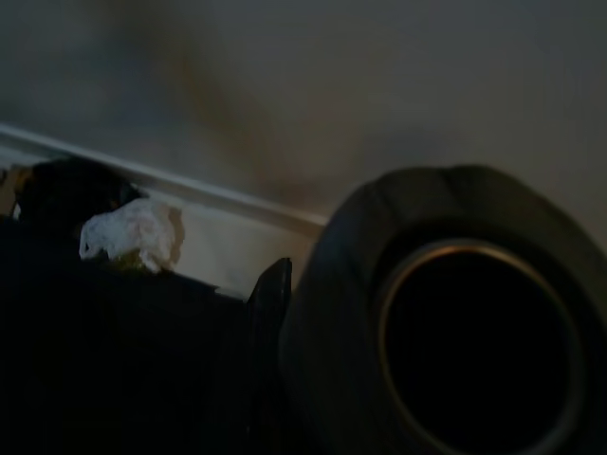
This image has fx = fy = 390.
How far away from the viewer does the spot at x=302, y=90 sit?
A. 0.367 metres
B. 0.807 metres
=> A.
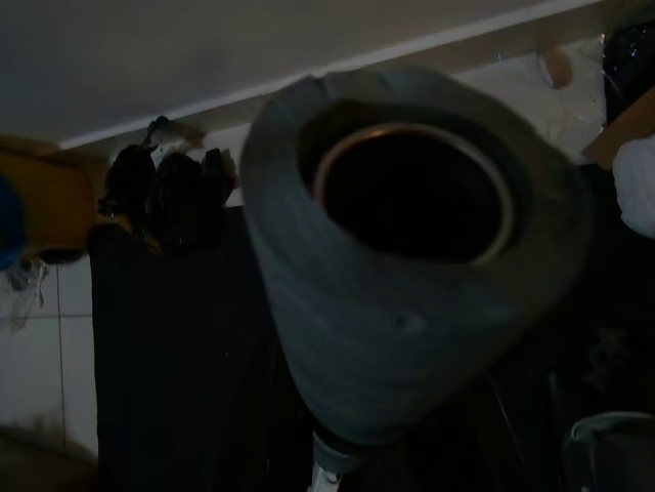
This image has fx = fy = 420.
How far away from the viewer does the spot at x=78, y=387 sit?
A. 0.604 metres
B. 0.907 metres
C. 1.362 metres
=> B.
